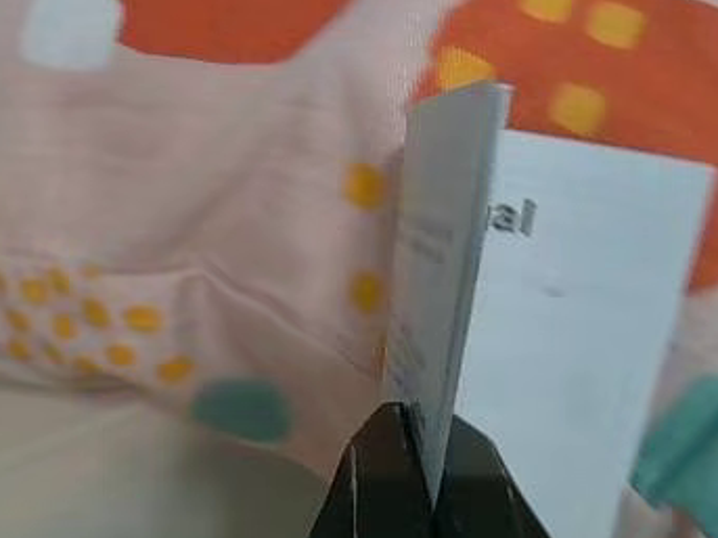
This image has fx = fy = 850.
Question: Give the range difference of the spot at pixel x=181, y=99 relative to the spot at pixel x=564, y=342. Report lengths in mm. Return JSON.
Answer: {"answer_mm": 31}

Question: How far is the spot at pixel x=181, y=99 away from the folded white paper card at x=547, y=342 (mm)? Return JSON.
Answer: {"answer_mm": 94}

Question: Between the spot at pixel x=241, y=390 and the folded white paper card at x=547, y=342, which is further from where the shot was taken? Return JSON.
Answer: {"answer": "spot at pixel x=241, y=390"}

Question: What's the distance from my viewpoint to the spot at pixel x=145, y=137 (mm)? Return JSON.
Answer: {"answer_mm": 190}

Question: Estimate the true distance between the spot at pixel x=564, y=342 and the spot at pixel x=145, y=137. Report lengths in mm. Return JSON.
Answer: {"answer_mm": 102}

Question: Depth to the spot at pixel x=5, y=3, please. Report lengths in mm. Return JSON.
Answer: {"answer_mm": 205}

